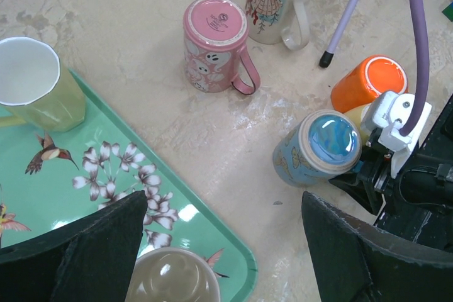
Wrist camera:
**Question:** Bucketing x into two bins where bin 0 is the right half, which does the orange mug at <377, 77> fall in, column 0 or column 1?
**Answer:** Column 0.

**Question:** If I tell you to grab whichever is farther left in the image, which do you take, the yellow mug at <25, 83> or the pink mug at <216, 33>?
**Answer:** The yellow mug.

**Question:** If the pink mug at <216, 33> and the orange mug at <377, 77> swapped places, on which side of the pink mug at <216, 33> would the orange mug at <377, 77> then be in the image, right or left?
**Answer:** Left.

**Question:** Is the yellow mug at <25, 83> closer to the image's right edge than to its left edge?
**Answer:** No.

